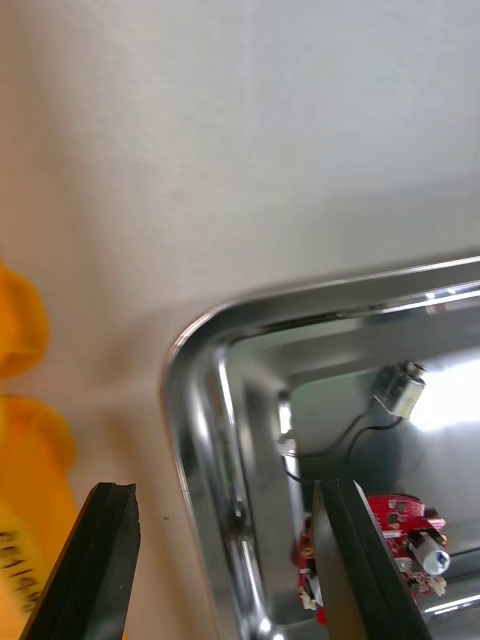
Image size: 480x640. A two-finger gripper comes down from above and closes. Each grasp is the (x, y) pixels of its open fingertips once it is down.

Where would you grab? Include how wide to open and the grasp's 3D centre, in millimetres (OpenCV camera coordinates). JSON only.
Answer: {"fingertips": [[372, 382], [426, 398]], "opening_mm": 33, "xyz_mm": [87, 41, 201]}

